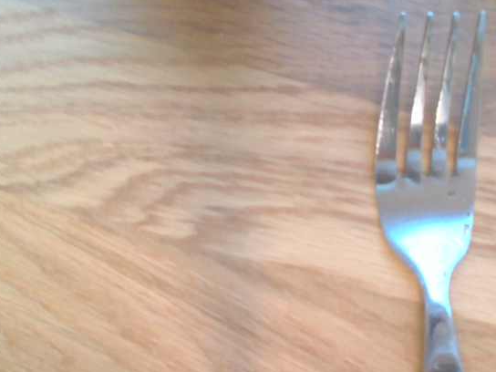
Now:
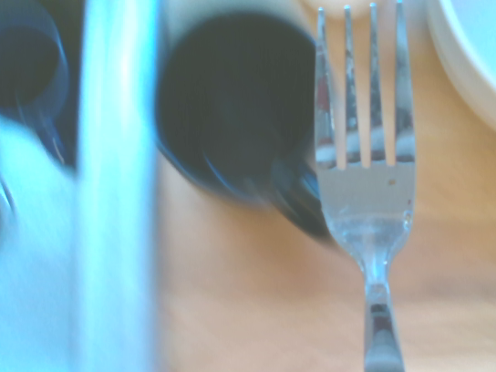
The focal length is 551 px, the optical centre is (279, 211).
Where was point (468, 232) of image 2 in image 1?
out of view
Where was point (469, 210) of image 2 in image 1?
out of view
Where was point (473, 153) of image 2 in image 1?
out of view
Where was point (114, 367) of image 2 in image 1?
out of view
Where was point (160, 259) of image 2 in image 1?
out of view
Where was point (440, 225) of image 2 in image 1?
out of view
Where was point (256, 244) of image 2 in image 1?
out of view
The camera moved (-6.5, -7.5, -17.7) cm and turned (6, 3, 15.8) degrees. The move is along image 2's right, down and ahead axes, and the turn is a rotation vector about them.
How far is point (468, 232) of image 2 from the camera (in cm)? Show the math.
Same point in image 1: out of view, so can't triangulate
Estimated depth ≈ 31.3 cm
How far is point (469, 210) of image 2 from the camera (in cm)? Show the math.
Same point in image 1: out of view, so can't triangulate
Estimated depth ≈ 31.5 cm
